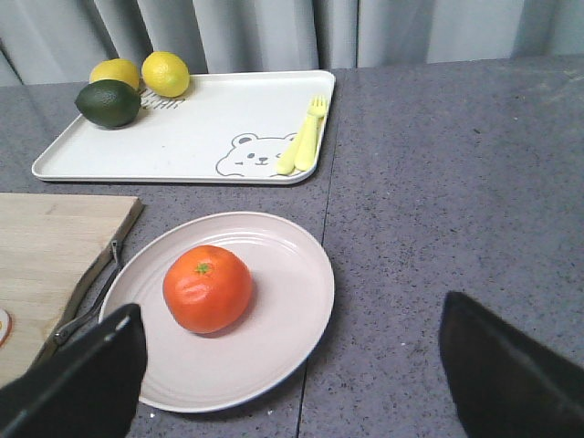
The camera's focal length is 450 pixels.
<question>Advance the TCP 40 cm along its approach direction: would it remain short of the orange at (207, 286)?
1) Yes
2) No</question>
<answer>2</answer>
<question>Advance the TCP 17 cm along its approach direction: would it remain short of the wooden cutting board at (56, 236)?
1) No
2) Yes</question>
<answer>2</answer>
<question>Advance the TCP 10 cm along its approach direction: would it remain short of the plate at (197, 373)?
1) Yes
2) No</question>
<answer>1</answer>
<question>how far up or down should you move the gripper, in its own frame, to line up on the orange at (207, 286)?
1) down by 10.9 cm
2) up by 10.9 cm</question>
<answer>1</answer>
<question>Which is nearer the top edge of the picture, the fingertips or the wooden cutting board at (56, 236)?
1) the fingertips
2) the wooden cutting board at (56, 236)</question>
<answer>2</answer>
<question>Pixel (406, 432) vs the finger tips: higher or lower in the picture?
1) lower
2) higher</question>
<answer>1</answer>
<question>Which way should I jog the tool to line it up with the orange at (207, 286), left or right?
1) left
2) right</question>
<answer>1</answer>
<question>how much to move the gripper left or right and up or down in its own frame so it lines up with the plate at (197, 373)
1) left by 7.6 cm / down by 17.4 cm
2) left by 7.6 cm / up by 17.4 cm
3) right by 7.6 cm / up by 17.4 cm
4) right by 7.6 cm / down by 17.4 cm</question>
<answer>1</answer>
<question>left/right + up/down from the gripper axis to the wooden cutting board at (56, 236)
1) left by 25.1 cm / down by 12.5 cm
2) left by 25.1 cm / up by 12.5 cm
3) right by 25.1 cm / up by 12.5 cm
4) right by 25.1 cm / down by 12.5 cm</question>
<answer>1</answer>
